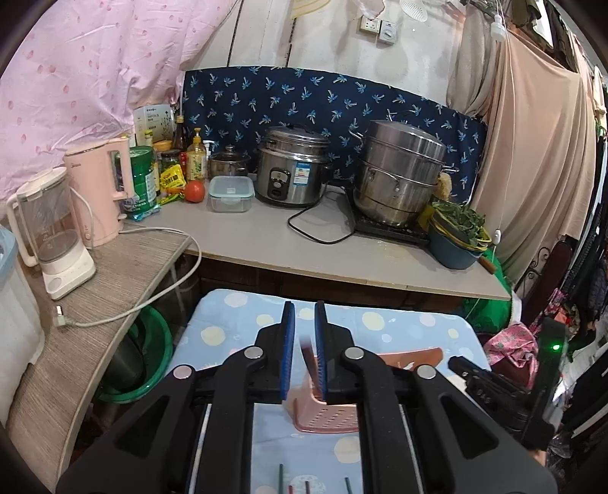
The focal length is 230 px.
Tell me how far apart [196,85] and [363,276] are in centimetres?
106.4

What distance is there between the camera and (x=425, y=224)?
78.1cm

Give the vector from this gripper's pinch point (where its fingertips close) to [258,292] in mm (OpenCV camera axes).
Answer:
(-149, 112, 601)

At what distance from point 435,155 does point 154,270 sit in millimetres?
798

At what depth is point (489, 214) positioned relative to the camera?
0.856m

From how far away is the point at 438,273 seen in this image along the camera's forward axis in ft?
2.105

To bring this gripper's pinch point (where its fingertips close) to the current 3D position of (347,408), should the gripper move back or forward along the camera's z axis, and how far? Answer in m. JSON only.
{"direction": "forward", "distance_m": 0.072}

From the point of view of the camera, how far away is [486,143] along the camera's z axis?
2.549ft

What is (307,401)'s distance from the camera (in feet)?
0.694

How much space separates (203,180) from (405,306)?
92.2cm

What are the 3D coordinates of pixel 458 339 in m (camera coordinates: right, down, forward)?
(0.383, 0.232, 0.455)

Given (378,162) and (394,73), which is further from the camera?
(394,73)

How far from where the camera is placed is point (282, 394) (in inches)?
2.56

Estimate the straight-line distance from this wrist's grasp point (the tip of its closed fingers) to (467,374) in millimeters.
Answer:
212

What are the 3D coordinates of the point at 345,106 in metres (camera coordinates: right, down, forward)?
(0.169, -0.584, 0.842)

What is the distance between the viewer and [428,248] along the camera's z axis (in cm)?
75.4

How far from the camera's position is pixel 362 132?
2.966 feet

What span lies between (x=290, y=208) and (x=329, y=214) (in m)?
0.142

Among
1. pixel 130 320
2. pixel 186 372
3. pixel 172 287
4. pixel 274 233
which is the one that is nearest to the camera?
pixel 186 372

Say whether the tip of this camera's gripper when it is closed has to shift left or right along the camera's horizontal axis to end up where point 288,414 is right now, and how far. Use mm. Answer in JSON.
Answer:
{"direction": "left", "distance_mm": 25}

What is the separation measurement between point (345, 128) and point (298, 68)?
334mm

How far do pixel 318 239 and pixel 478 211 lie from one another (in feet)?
2.801

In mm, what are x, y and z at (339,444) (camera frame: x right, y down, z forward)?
(52, 296, 254)

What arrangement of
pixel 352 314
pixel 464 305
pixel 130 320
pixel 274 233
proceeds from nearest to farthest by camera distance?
pixel 130 320, pixel 352 314, pixel 274 233, pixel 464 305

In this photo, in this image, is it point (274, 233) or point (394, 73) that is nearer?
point (274, 233)

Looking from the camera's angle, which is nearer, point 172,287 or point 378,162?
point 172,287

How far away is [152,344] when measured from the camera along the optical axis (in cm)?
53.7
